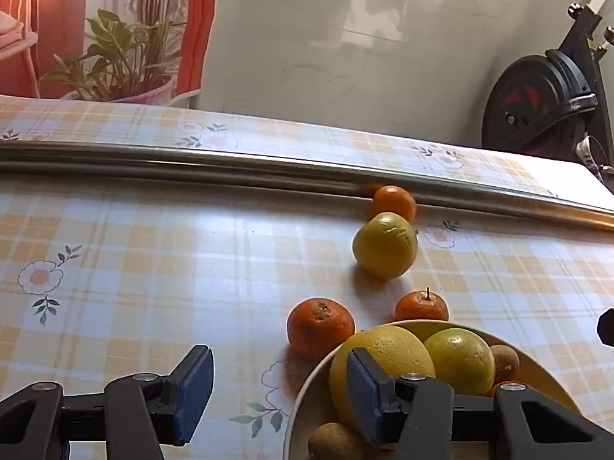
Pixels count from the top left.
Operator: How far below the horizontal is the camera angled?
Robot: 37 deg
